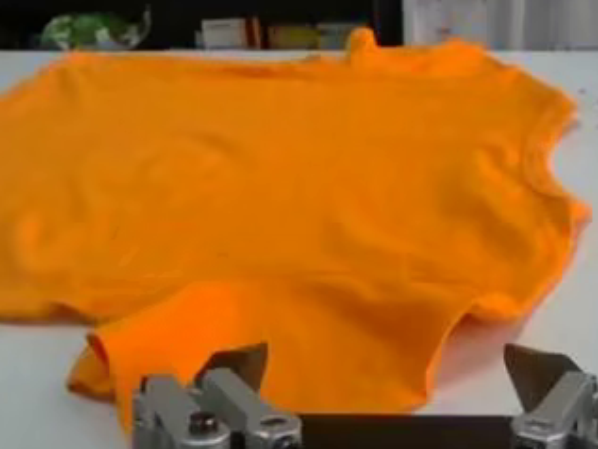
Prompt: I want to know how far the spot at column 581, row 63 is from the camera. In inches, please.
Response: 22.7 in

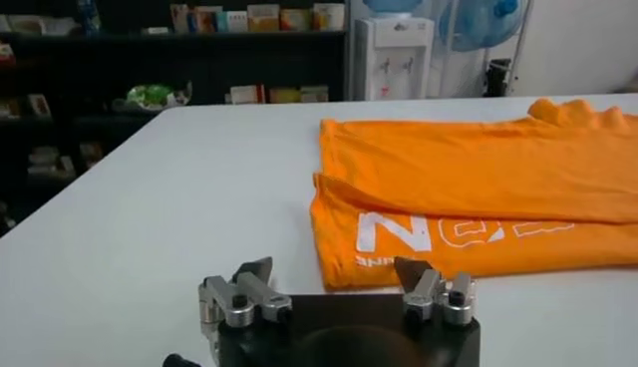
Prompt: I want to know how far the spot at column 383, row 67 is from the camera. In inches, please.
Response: 58.3 in

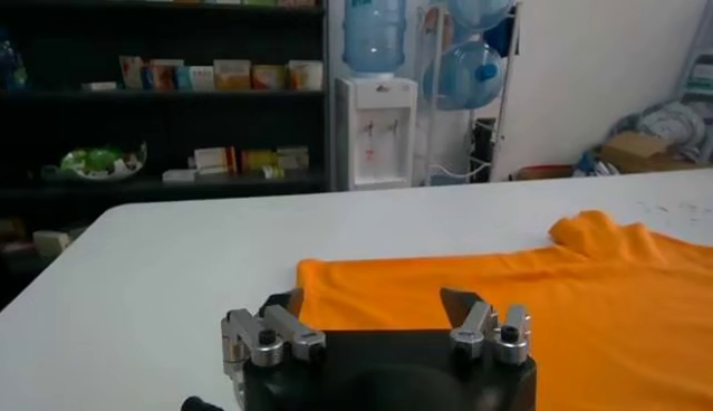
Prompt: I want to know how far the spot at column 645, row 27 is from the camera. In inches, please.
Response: 78.8 in

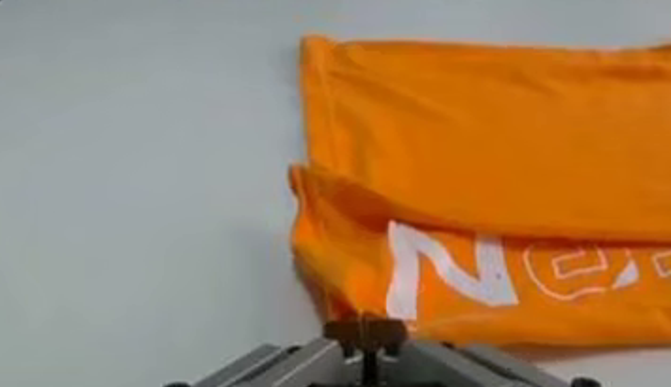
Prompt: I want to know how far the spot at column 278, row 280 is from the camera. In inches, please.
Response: 11.0 in

